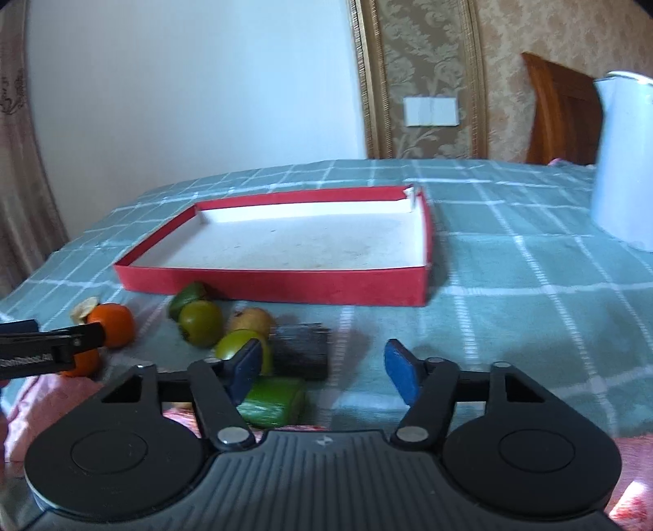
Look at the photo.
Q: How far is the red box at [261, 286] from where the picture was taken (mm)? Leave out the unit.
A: 234
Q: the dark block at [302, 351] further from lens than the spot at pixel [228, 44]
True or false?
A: False.
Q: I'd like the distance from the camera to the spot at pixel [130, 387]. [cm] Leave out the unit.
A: 7.3
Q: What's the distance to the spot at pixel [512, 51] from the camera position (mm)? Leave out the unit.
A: 698
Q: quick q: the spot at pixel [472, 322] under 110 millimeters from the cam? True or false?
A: False.
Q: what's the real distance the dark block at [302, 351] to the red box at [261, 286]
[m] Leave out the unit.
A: 0.085
